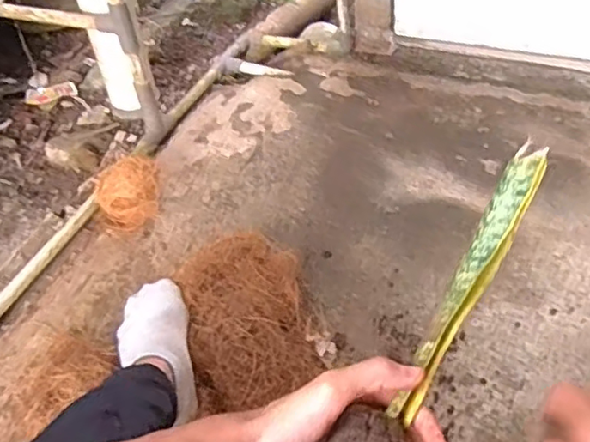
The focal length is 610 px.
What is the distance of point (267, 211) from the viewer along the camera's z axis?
0.972 metres

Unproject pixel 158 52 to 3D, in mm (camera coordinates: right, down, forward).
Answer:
(-303, -375, 1335)

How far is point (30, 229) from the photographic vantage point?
997mm

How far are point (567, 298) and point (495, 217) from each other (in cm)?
51.9

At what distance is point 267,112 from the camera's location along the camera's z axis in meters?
1.151

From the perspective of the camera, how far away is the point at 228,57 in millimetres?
1294

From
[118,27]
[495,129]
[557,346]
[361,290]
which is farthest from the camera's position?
[495,129]

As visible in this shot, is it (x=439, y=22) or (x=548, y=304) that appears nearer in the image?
(x=548, y=304)

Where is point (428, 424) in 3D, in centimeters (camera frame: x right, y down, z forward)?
(7.9, 12.0, 36.6)

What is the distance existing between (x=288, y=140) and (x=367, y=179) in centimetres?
17.5

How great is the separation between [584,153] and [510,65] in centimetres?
24.5

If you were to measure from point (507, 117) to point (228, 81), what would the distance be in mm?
563

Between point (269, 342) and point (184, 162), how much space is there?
0.437m

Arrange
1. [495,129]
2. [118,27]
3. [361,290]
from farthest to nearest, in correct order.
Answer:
[495,129]
[118,27]
[361,290]

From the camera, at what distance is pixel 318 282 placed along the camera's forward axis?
2.831 ft

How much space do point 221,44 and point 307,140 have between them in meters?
0.447

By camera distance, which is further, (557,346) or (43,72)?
(43,72)

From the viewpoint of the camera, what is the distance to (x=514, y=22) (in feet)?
3.739

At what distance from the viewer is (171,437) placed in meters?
0.336

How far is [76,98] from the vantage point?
1.256 m

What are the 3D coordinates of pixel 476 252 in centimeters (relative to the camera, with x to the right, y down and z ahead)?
(11.5, 2.0, 38.1)

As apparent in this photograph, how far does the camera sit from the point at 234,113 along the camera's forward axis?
1.165 metres

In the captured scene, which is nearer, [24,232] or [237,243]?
[237,243]
